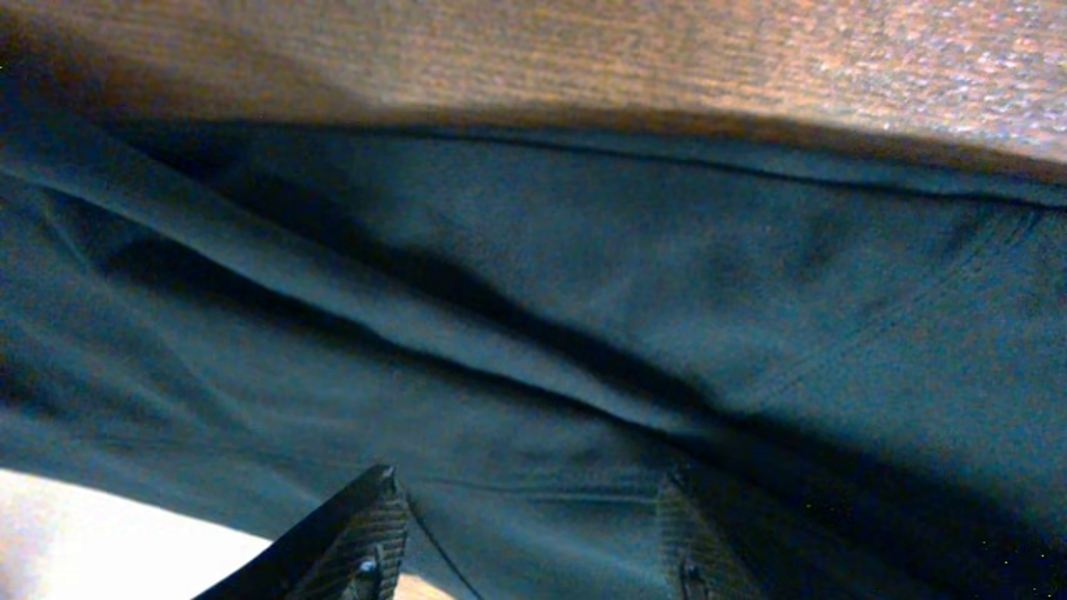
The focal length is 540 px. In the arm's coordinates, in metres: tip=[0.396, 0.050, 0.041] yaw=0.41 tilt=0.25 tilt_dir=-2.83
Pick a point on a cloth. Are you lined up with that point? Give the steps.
Cloth: pixel (520, 314)
Spot straight below the gripper: (573, 372)
Offset right in the image ≈ -0.015 m
Offset up in the image ≈ 0.012 m
Image right, in the arm's axes = (cos(yaw), sin(yaw)) = (cos(0.41), sin(0.41)) = (0.917, 0.399)
Image up, in the arm's axes = (-sin(yaw), cos(yaw)) = (-0.399, 0.917)
Move = offset right · image right + offset up · image up = -0.015 · (0.917, 0.399) + 0.012 · (-0.399, 0.917) = (-0.019, 0.005) m
Goal = tip + move = (0.396, 0.050) + (-0.019, 0.005) = (0.377, 0.055) m
Length of the move = √((-0.019)² + 0.005²) = 0.01965 m
Lined up (within 0.02 m)? 0.01965 < 0.02, so yes
